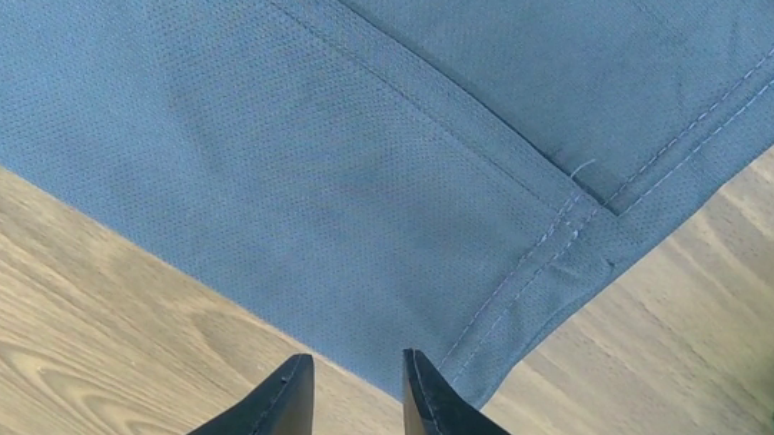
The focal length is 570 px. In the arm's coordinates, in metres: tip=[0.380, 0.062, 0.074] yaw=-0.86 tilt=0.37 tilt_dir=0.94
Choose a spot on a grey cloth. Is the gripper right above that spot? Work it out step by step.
Grey cloth: pixel (404, 146)
Spot straight below the gripper: (371, 285)
Offset right in the image ~ 0.009 m
Offset up in the image ~ 0.046 m
Image right, in the arm's axes = (cos(yaw), sin(yaw)) = (cos(-0.86), sin(-0.86)) = (0.652, -0.758)
Image up, in the arm's axes = (-sin(yaw), cos(yaw)) = (0.758, 0.652)
Move = offset right * image right + offset up * image up = 0.009 * (0.652, -0.758) + 0.046 * (0.758, 0.652) = (0.041, 0.023) m
Goal = tip + move = (0.380, 0.062) + (0.041, 0.023) = (0.421, 0.085) m
Distance to move = sqrt(0.041**2 + 0.023**2) = 0.047 m
Lined up (within 0.02 m)? 0.047 >= 0.02, so no
